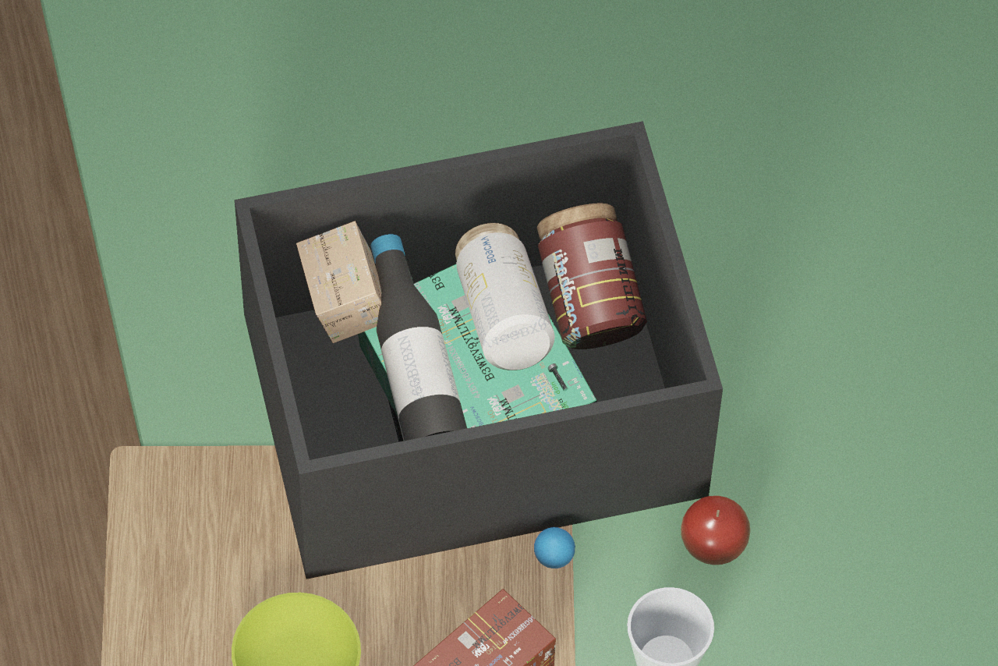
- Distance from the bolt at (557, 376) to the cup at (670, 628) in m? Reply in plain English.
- It comes to 0.26 m.
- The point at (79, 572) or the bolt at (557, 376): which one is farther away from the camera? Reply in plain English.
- It's the point at (79, 572).
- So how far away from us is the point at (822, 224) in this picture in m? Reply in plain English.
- 4.02 m or so.
